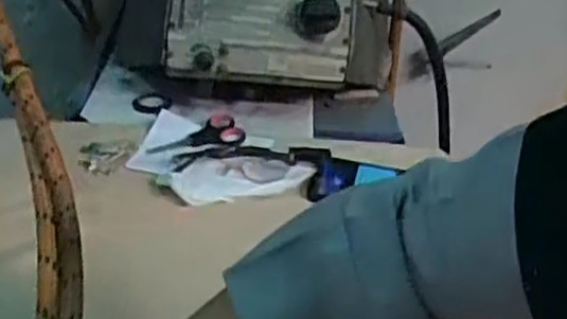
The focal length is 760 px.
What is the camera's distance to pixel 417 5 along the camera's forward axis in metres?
1.29

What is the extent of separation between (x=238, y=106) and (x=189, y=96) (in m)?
0.07

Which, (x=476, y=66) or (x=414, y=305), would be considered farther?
(x=476, y=66)

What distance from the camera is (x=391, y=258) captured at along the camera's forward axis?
13.19 inches

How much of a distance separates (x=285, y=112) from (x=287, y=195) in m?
0.21

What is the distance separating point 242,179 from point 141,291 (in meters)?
0.17

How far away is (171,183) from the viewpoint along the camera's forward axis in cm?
82.3

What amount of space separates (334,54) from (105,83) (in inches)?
13.06

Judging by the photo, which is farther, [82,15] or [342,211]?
[82,15]

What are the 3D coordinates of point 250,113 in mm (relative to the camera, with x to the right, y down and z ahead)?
(-42, -58, 972)

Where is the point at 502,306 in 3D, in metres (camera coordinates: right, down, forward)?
(0.095, 0.064, 0.335)

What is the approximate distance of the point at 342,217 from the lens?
13.73 inches

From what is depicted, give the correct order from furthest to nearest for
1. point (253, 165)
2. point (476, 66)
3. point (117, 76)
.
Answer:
point (476, 66)
point (117, 76)
point (253, 165)

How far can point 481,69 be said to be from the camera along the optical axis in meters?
1.53

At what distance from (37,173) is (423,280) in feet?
1.07

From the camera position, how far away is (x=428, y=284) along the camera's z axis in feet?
1.10

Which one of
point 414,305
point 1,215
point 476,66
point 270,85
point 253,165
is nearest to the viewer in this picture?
point 414,305

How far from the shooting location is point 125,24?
1.15 m

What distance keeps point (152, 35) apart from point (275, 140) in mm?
326

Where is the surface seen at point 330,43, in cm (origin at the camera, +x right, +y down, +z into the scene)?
(5.6, -13.9, 91.8)

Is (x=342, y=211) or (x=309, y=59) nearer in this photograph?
(x=342, y=211)

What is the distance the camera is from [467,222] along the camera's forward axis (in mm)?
319

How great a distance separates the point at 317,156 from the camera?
87.3cm
